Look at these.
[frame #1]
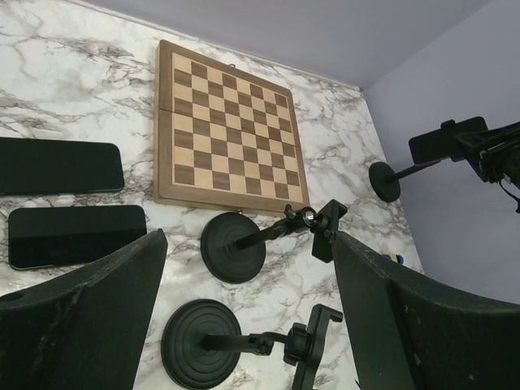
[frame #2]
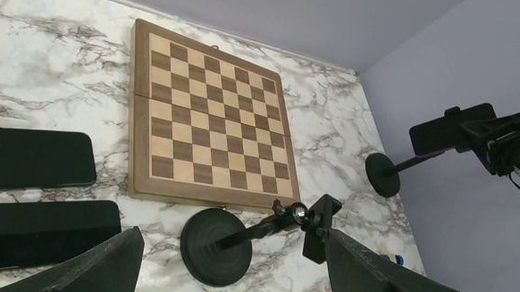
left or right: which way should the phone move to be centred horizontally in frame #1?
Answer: right
